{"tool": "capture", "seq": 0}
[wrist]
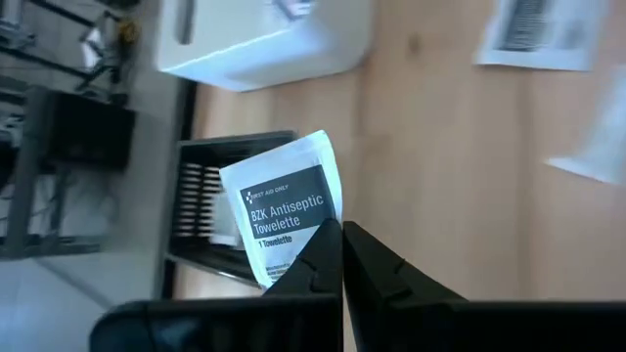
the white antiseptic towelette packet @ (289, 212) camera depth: 11 cm.
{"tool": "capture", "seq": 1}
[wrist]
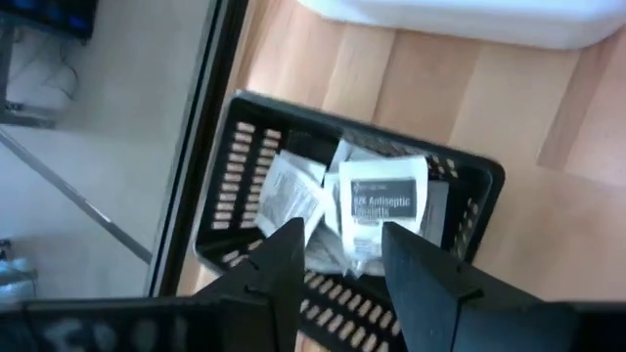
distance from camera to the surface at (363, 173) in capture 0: 25 cm.
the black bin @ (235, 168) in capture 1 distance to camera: 21 cm.
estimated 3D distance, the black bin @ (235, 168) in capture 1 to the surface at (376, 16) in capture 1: 13 cm.
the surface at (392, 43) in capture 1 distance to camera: 20 cm.
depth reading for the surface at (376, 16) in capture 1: 18 cm.
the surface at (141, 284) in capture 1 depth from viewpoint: 174 cm.
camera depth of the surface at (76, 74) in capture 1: 211 cm.
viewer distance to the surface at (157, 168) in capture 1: 167 cm.
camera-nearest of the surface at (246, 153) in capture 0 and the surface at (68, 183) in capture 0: The surface at (246, 153) in capture 0.
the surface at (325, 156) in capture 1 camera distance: 22 cm.
